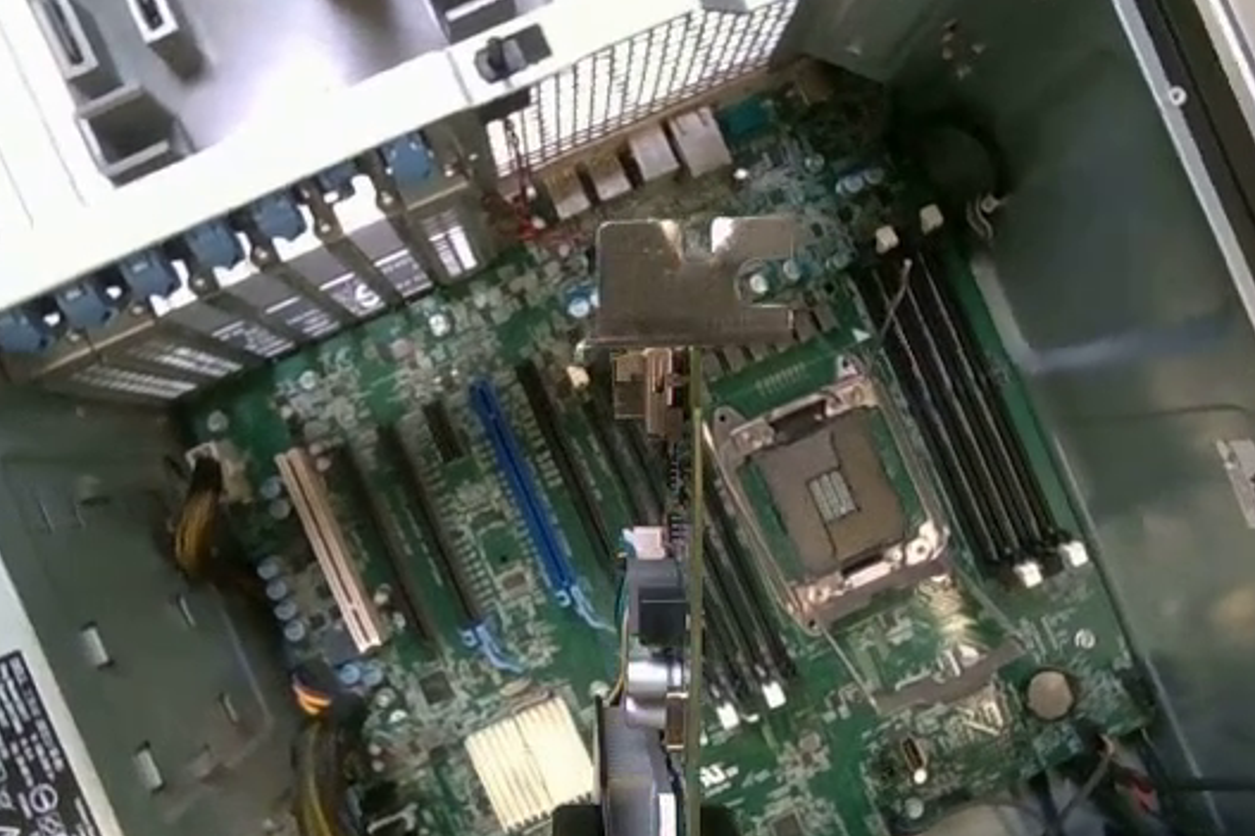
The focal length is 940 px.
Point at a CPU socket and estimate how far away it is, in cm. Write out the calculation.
Position in the image: (822, 475)
Endpoints: (793, 401), (871, 593)
Size in pixels = sqrt((871 - 793)^2 + (593 - 401)^2) = 207 px
Real size: about 8.4 cm
Distance = focal length * real size / size in pixels = 940 * 8.4 / 207 = 38.1 cm
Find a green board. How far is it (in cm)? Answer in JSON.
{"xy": [806, 772], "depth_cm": 38.4}
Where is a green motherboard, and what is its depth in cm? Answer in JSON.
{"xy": [887, 713], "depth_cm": 38.4}
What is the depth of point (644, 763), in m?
0.131
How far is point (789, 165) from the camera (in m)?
0.389
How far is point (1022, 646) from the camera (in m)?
0.385
